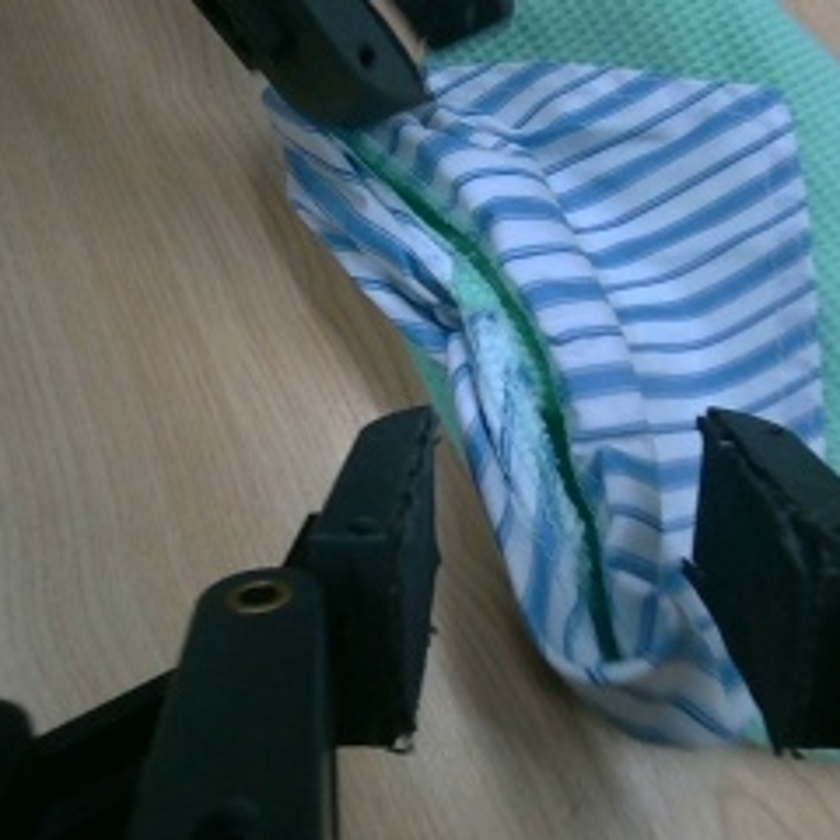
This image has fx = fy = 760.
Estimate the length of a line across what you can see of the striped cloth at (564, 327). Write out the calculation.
Actual size ≈ 13.6 cm
Opposite edges: (523, 63), (627, 731)
Apparent size = √((627 - 523)² + (731 - 63)²) = 676 px
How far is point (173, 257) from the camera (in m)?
0.15
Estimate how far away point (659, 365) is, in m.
0.14
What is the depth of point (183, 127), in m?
0.17
